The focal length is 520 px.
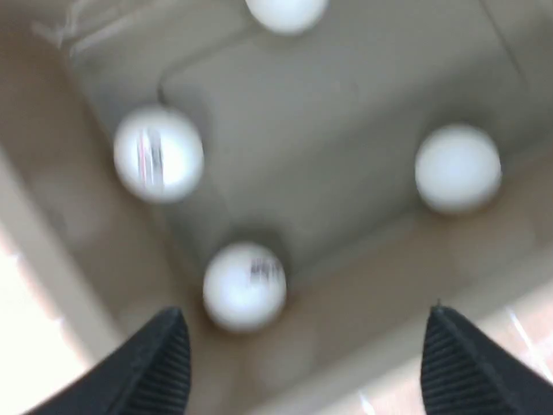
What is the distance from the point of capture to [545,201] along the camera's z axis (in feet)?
0.754

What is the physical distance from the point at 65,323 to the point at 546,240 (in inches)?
7.07

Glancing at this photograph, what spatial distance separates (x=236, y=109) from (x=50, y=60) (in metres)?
0.090

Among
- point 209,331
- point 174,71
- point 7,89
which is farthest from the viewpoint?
point 174,71

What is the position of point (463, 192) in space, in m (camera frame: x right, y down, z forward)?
(0.090, -0.007, 0.248)

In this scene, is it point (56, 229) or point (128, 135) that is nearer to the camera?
point (56, 229)

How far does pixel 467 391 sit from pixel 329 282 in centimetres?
17.2

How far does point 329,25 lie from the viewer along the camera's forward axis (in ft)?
0.887

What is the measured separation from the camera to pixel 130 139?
0.241 m

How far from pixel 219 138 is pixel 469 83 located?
0.444 feet

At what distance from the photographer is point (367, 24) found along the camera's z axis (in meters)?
0.271

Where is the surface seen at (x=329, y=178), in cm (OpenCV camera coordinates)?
(2.8, -1.5, 27.2)

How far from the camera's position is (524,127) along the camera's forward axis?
0.277 meters

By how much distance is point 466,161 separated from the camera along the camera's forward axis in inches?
9.67

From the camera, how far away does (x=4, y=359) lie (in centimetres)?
26.6

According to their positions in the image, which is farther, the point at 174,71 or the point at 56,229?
the point at 174,71

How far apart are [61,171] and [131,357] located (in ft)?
0.452

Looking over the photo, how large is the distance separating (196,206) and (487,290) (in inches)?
5.74

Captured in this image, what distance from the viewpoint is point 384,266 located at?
250 millimetres

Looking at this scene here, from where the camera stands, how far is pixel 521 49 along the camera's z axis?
0.276 meters

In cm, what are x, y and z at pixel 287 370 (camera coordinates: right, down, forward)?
(0.4, 6.5, 20.5)

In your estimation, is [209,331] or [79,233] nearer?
[79,233]

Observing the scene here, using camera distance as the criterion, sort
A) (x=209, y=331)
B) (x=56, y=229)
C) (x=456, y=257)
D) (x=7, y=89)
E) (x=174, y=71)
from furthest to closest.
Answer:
(x=174, y=71)
(x=209, y=331)
(x=456, y=257)
(x=7, y=89)
(x=56, y=229)
